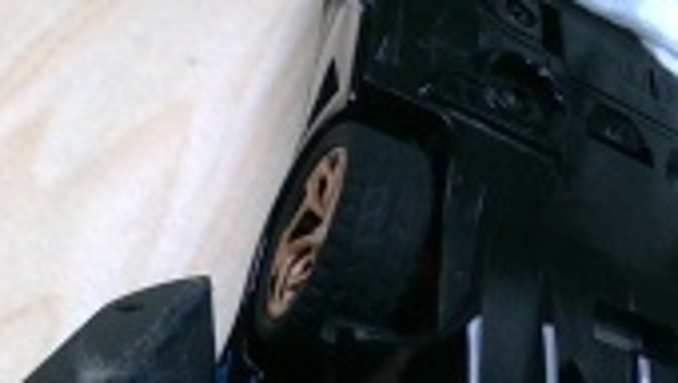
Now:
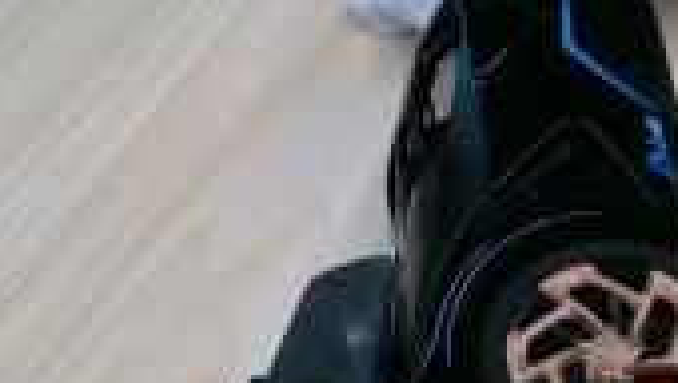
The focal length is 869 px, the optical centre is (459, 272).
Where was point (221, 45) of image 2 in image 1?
out of view
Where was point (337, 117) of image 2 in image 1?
[199, 11]
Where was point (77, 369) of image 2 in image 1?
out of view
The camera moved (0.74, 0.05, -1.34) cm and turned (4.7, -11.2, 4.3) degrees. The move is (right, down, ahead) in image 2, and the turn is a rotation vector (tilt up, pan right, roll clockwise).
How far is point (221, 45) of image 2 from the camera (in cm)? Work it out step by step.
Same point in image 1: out of view, so can't triangulate
Depth ~ 21.3 cm
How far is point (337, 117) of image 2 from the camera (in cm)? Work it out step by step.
Same point in image 1: (199, 11)
Lens distortion: small
Without the rotation = (199, 11) rotated by (-4.7, 11.2, -4.3) degrees = (364, 108)
Shift in x = 364 - 337 = 27 px
Pixels from centre = 364 - 459 = -95 px
Depth = (focal length * move right - pixels from centre * move ahead) / shift = (869 * 0.74 - (-95) * (-1.34)) / 27 = (643.06 - 127.3) / 27 = 515.76 / 27 = 19.1 cm
